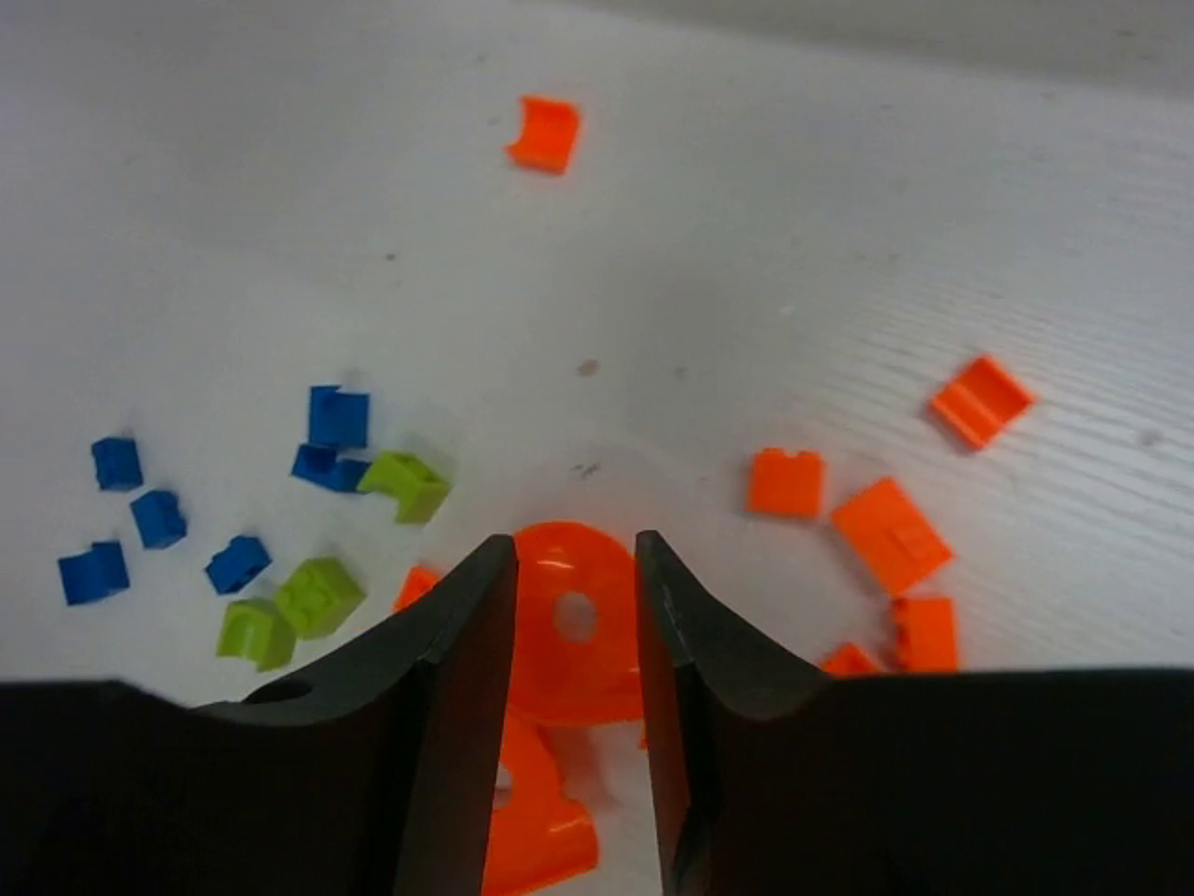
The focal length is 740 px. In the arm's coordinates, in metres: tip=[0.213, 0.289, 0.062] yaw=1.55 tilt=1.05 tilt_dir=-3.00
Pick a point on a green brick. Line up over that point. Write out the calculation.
Green brick: at (254, 633)
Spot straight below the gripper: (614, 552)
Error right in the picture ≈ -0.106 m
Error up in the picture ≈ -0.021 m
Picture right, in the arm's axes = (cos(yaw), sin(yaw)) = (cos(1.55), sin(1.55)) = (0.021, 1.000)
Picture up, in the arm's axes = (-sin(yaw), cos(yaw)) = (-1.000, 0.021)
Move = error right × picture right + error up × picture up = -0.106 × (0.021, 1.000) + (-0.021) × (-1.000, 0.021) = (0.019, -0.106) m
Target = tip + move = (0.213, 0.289) + (0.019, -0.106) = (0.232, 0.183) m
Distance to move = √(0.019² + (-0.106)²) = 0.108 m
Already lined up (within 0.02 m)? 0.108 ≥ 0.02, so no
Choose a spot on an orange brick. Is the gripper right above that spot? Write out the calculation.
Orange brick: at (881, 523)
Spot straight below the gripper: (614, 552)
Error right in the picture ≈ 0.061 m
Error up in the picture ≈ 0.005 m
Picture right, in the arm's axes = (cos(yaw), sin(yaw)) = (cos(1.55), sin(1.55)) = (0.021, 1.000)
Picture up, in the arm's axes = (-sin(yaw), cos(yaw)) = (-1.000, 0.021)
Move = error right × picture right + error up × picture up = 0.061 × (0.021, 1.000) + 0.005 × (-1.000, 0.021) = (-0.004, 0.061) m
Target = tip + move = (0.213, 0.289) + (-0.004, 0.061) = (0.209, 0.350) m
Distance to move = √((-0.004)² + 0.061²) = 0.061 m
Lined up (within 0.02 m)? 0.061 ≥ 0.02, so no
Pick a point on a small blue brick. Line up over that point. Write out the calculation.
Small blue brick: at (155, 512)
Spot straight below the gripper: (614, 552)
Error right in the picture ≈ -0.144 m
Error up in the picture ≈ 0.015 m
Picture right, in the arm's axes = (cos(yaw), sin(yaw)) = (cos(1.55), sin(1.55)) = (0.021, 1.000)
Picture up, in the arm's axes = (-sin(yaw), cos(yaw)) = (-1.000, 0.021)
Move = error right × picture right + error up × picture up = -0.144 × (0.021, 1.000) + 0.015 × (-1.000, 0.021) = (-0.018, -0.144) m
Target = tip + move = (0.213, 0.289) + (-0.018, -0.144) = (0.195, 0.145) m
Distance to move = √((-0.018)² + (-0.144)²) = 0.145 m
Already lined up (within 0.02 m)? 0.145 ≥ 0.02, so no
